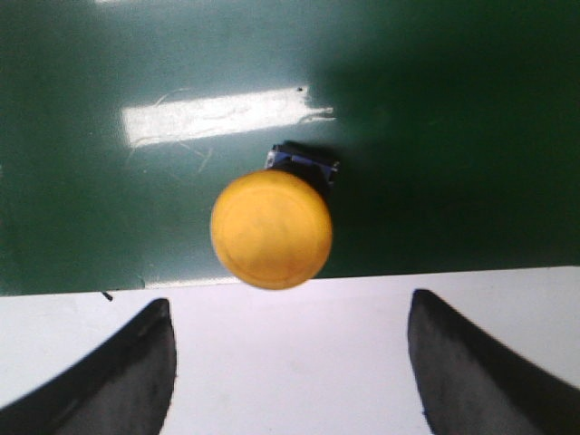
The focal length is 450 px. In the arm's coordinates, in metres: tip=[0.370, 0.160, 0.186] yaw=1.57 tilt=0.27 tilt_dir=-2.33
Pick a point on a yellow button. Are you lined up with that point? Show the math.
Yellow button: pixel (270, 219)
Spot straight below the gripper: (337, 239)
Error right in the image ≈ -0.014 m
Error up in the image ≈ 0.023 m
Image right, in the arm's axes = (cos(yaw), sin(yaw)) = (cos(1.57), sin(1.57)) = (0.001, 1.000)
Image up, in the arm's axes = (-sin(yaw), cos(yaw)) = (-1.000, 0.001)
Move = error right × image right + error up × image up = -0.014 × (0.001, 1.000) + 0.023 × (-1.000, 0.001) = (-0.023, -0.014) m
New position = tip + move = (0.370, 0.160) + (-0.023, -0.014) = (0.347, 0.146) m
Distance to move = √((-0.023)² + (-0.014)²) = 0.027 m
Lined up (within 0.02 m)? 0.027 ≥ 0.02, so no
